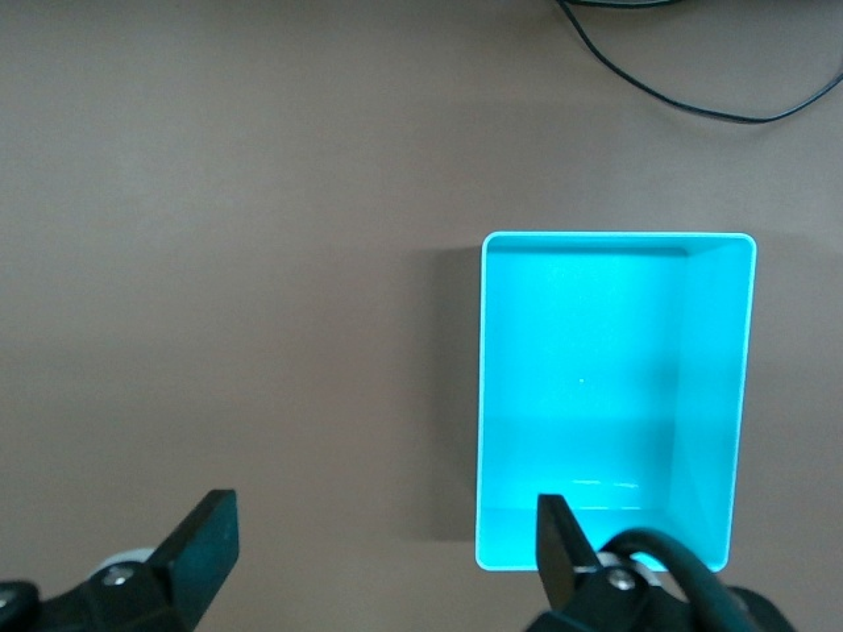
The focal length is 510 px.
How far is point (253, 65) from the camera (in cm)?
52.5
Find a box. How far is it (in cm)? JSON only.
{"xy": [718, 395], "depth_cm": 50.4}
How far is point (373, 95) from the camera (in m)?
0.527
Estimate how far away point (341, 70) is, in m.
0.524
